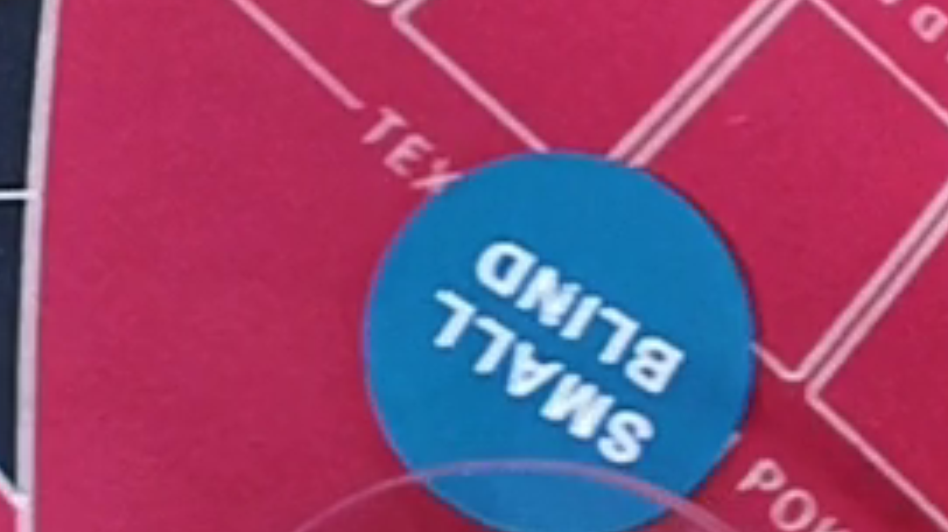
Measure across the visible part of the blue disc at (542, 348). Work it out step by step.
True size ≈ 4.8 cm
Edge pixels: (369, 348), (753, 348)
Size in the image = 753 - 369 = 384 px
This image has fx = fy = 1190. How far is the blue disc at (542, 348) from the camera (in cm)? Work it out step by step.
Distance = focal length · true size / size in the image = 1190 · 4.8 / 384 = 14.9 cm
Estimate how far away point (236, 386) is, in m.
0.14
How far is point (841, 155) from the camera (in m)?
0.16
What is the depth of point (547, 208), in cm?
15.0
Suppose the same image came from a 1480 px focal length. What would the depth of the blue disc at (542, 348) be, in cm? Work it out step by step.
Distance = focal length · true size / size in the image = 1480 · 4.8 / 384 = 18.5 cm
